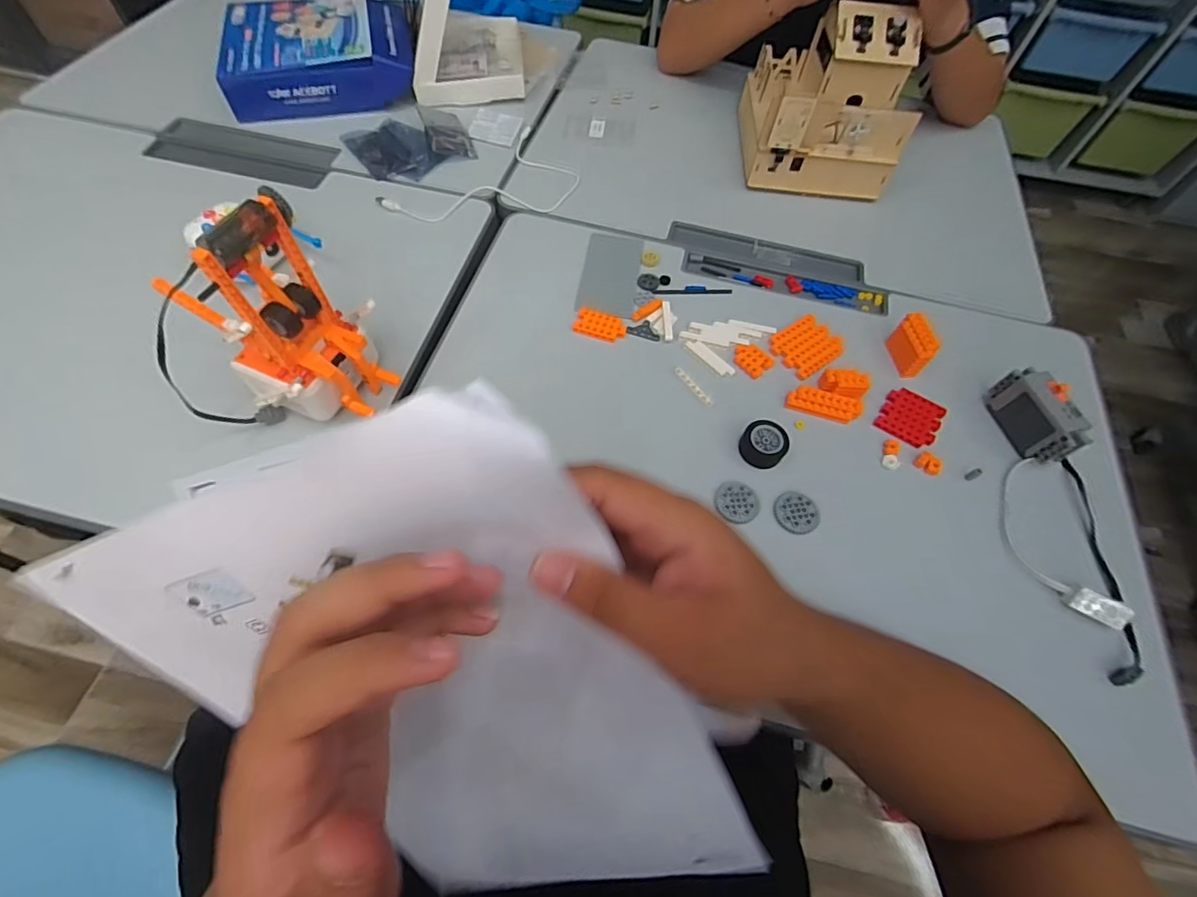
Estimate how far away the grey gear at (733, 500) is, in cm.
47.3
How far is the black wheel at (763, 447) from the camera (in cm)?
49.1
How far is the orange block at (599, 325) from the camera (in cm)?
56.3
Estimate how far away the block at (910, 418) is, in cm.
52.4
